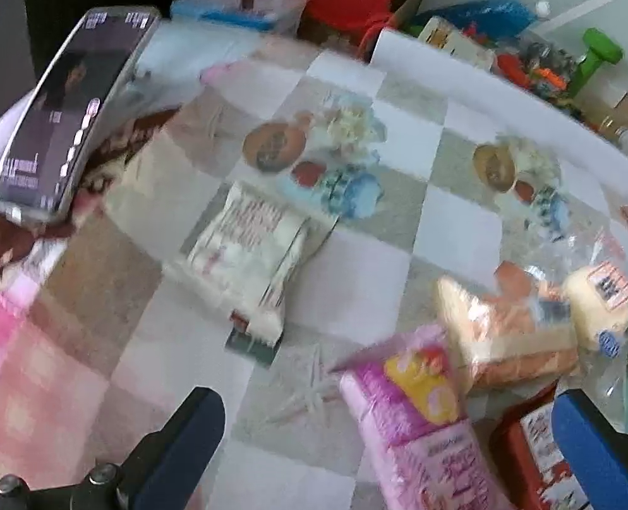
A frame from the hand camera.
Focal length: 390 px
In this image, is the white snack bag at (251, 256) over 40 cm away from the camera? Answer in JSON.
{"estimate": false}
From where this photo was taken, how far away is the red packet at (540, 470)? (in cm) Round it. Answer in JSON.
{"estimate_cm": 14}
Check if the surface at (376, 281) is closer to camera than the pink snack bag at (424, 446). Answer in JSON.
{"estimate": false}
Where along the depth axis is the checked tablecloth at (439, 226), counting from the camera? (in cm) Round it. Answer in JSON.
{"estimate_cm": 25}
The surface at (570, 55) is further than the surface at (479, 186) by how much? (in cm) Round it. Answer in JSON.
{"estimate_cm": 19}
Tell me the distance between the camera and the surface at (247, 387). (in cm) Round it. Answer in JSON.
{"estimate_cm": 17}
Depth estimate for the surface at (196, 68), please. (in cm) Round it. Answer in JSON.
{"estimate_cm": 31}
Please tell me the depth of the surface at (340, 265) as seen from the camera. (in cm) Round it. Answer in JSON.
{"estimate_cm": 22}
